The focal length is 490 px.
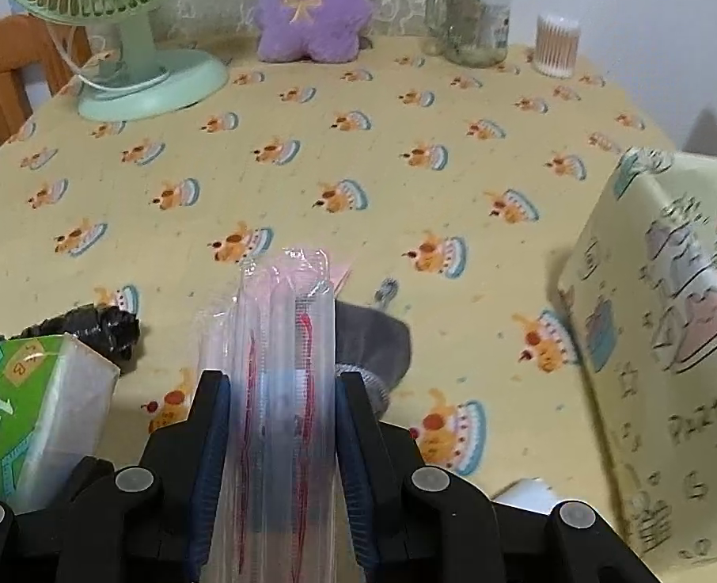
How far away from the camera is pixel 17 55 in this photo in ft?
1.77

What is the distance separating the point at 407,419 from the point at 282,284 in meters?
0.11

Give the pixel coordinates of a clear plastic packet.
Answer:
[284,436]

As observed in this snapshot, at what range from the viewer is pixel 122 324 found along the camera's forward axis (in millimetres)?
211

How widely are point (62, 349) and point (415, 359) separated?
163 mm

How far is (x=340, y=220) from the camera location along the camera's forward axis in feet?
1.01

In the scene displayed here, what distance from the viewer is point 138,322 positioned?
24.2cm

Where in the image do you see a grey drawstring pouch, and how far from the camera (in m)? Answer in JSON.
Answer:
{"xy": [375, 348], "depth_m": 0.193}

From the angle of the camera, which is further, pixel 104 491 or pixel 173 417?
pixel 173 417

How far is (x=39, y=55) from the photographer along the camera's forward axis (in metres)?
0.55

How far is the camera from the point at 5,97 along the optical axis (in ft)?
1.93

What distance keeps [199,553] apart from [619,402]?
0.576 ft

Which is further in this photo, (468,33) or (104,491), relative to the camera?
(468,33)

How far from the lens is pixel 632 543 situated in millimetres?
154

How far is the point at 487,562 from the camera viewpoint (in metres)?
0.06

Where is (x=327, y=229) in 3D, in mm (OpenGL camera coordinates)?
(-19, 38, -300)

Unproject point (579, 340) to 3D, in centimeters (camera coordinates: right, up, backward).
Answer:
(11.2, -2.5, -22.8)

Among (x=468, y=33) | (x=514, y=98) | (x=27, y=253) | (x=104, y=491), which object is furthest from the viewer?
(x=468, y=33)

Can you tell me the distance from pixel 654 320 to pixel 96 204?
0.35 meters

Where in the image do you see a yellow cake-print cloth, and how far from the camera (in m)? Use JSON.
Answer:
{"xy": [284, 135], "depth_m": 0.389}
